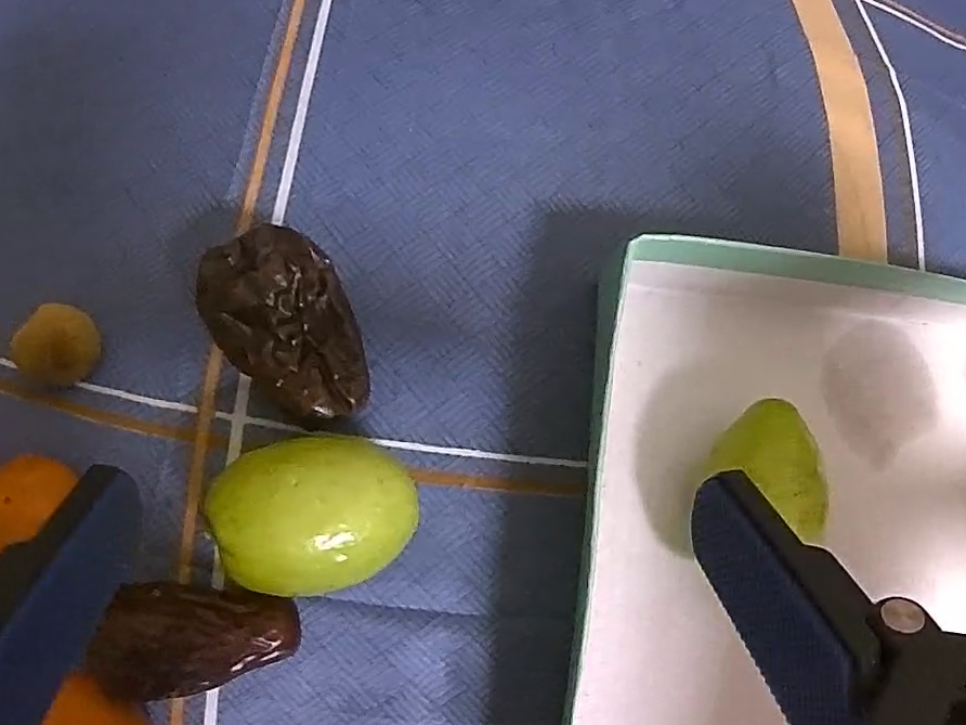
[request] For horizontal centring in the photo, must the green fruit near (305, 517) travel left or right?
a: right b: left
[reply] a
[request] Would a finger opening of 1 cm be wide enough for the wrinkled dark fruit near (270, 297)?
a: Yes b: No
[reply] b
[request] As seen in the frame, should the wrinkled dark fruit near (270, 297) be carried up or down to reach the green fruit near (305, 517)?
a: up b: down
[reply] b
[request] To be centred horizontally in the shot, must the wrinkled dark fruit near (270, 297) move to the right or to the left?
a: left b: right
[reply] b
